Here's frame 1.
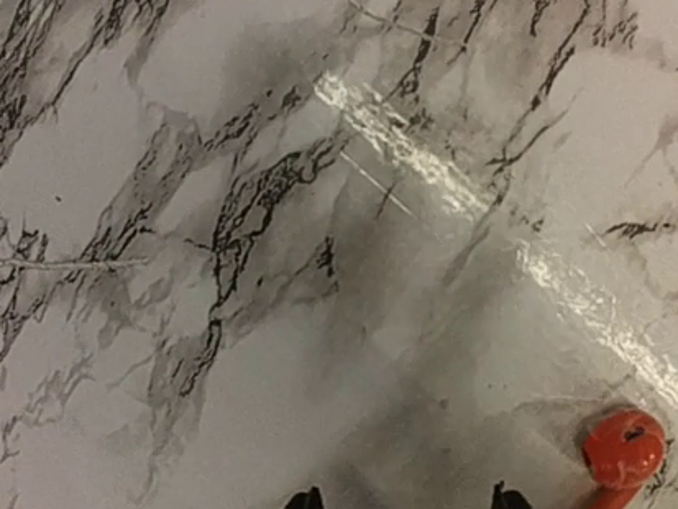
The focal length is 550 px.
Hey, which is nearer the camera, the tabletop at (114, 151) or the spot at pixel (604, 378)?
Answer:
the spot at pixel (604, 378)
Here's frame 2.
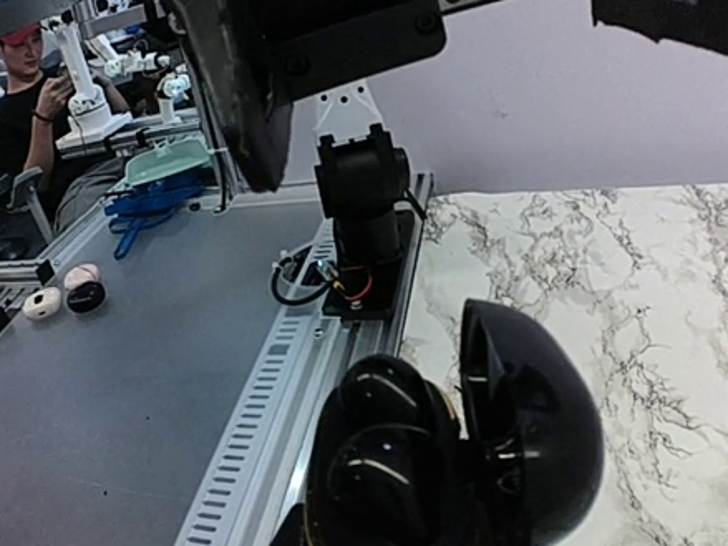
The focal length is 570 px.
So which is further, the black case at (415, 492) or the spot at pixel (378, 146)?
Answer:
the spot at pixel (378, 146)
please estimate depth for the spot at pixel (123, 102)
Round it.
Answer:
1.27 m
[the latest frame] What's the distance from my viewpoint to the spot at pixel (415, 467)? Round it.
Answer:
0.08 m
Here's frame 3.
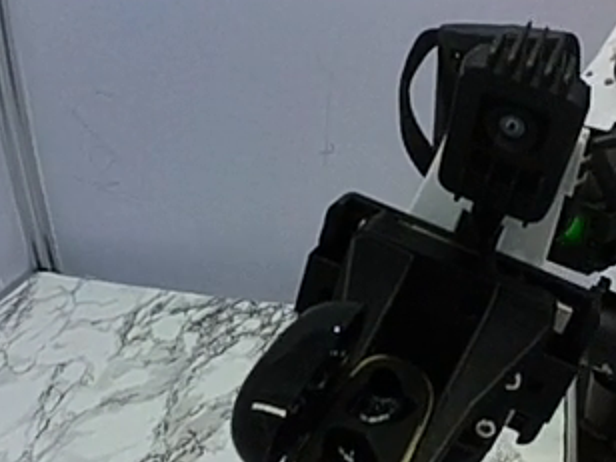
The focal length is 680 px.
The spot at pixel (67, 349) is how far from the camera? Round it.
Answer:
0.74 m
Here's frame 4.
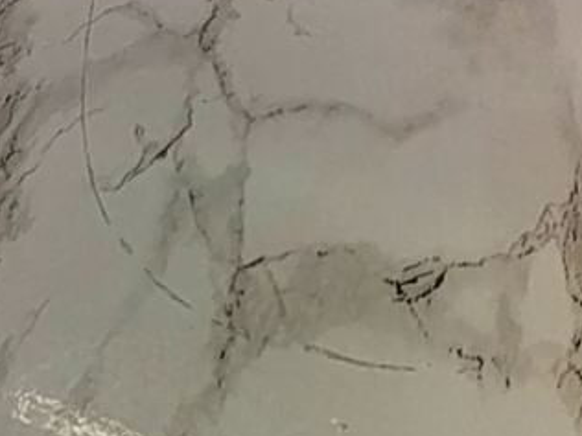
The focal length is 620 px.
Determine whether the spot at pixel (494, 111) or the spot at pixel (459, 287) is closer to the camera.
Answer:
the spot at pixel (459, 287)
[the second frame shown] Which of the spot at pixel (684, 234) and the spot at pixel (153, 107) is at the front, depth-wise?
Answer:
the spot at pixel (684, 234)
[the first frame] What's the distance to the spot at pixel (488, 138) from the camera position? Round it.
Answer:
0.11 m
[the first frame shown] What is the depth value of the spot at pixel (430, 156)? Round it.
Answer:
0.11 m
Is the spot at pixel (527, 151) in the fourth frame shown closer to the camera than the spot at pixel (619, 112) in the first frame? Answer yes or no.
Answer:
no
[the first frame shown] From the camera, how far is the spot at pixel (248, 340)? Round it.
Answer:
0.12 m
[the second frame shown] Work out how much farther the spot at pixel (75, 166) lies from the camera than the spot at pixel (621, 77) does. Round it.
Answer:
0.78 m
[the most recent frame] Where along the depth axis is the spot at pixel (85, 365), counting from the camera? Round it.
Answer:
0.12 m
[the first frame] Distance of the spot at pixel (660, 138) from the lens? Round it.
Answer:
0.10 m
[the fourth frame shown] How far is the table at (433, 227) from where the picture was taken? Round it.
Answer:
0.14 m
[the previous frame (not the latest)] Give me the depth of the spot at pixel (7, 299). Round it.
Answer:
0.85 m
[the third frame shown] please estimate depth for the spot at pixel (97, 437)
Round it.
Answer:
0.60 m
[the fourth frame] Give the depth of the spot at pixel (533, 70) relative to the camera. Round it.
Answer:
0.16 m
